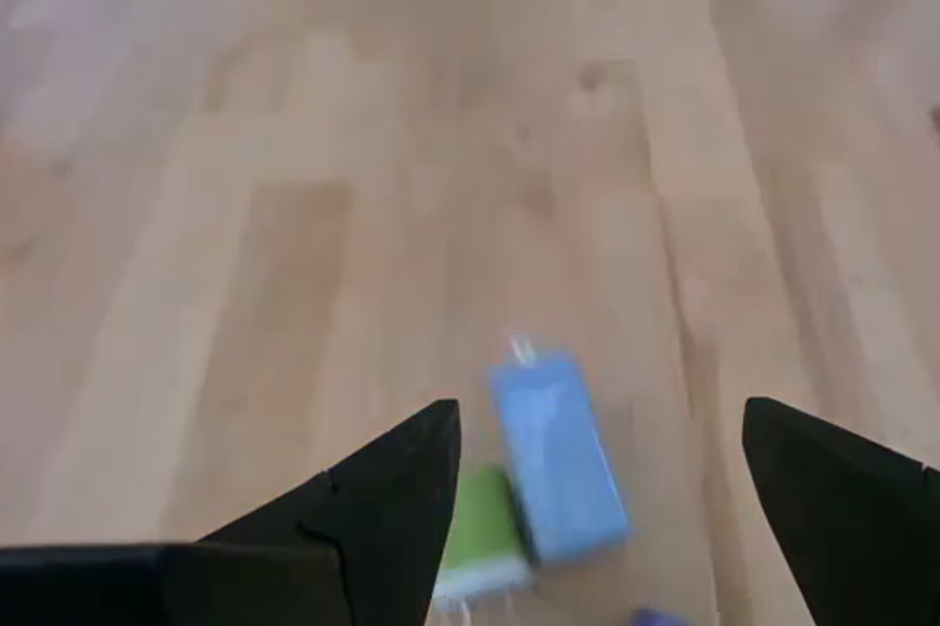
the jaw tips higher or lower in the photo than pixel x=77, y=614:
Higher.
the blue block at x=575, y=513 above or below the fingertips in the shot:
Below.
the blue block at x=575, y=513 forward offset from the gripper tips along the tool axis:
0.03m.
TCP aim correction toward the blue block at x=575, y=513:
Left 0.00m / down 0.04m.
